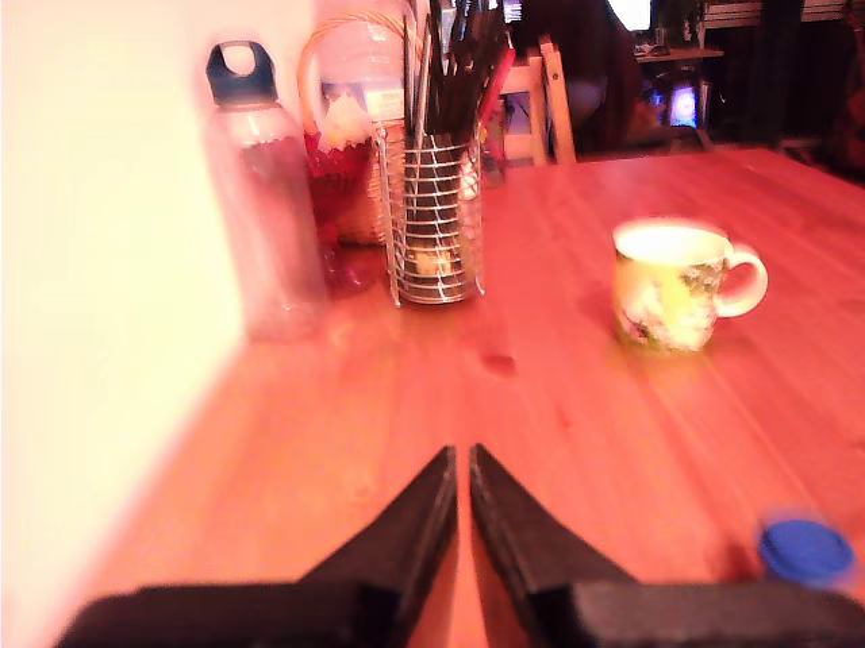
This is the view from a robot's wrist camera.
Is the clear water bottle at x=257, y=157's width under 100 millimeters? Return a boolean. True
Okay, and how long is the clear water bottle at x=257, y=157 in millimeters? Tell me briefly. Around 240 millimeters, longest side.
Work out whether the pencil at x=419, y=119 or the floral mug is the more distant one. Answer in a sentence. It would be the pencil.
